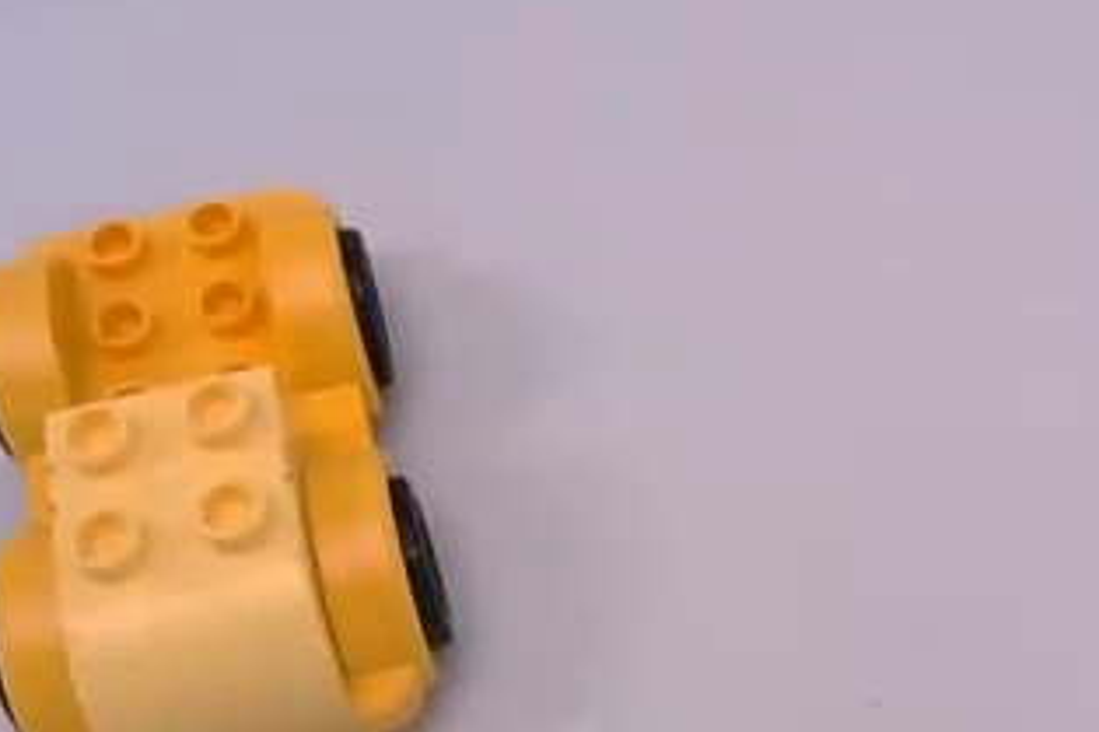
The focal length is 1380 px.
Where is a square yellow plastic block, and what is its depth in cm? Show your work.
Position in the image: (208, 674)
Edges: (59, 611), (311, 551)
Apparent span = sqrt((311 - 59)^2 + (611 - 551)^2) = 259 px
Real span ≈ 3.2 cm
Depth = focal length * real span / apparent span = 1380 * 3.2 / 259 = 17.1 cm
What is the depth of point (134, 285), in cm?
21.8
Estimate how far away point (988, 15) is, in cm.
27.8
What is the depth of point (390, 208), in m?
0.25
